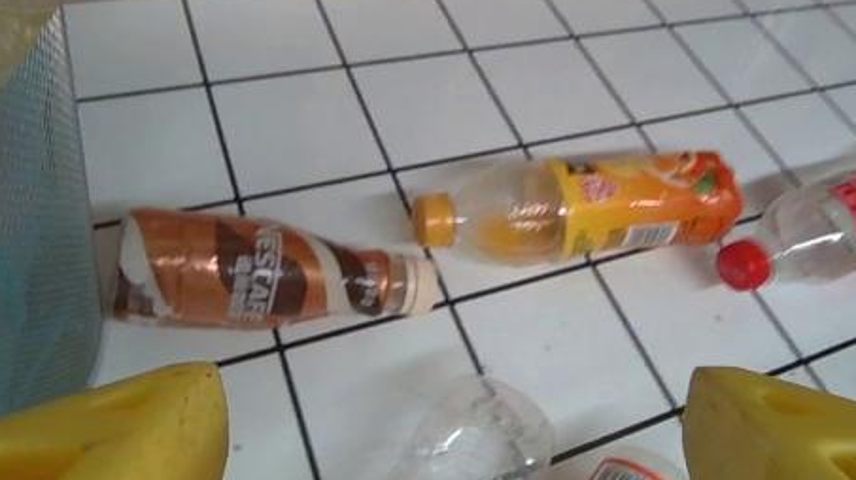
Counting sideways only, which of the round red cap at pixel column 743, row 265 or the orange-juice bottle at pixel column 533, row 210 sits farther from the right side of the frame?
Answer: the orange-juice bottle
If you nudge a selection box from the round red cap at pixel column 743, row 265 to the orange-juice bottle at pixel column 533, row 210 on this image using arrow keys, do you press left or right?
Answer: left
